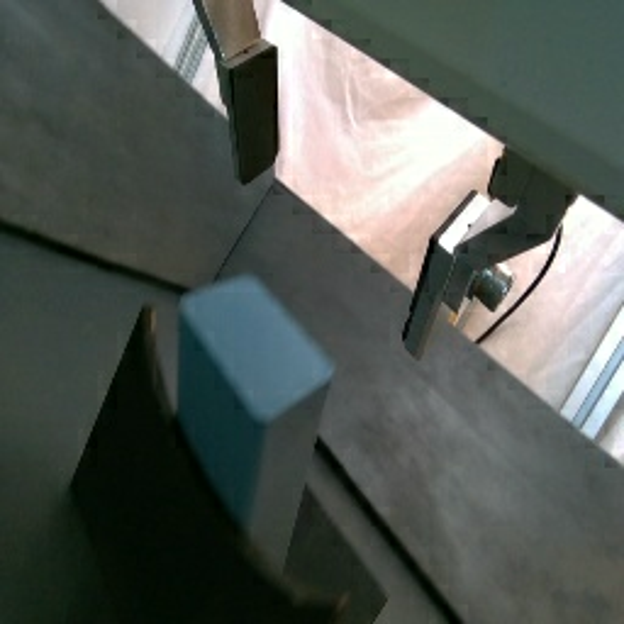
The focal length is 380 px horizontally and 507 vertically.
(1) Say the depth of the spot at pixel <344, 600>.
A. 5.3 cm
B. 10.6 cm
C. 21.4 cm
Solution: B
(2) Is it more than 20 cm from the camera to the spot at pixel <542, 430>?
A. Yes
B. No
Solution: A
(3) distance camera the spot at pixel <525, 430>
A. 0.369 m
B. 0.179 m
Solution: A
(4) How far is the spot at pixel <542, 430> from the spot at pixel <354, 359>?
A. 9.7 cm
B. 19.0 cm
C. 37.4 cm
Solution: B
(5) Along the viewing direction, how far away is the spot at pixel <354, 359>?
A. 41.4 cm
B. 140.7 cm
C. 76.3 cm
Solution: A
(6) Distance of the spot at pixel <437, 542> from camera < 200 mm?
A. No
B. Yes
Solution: A
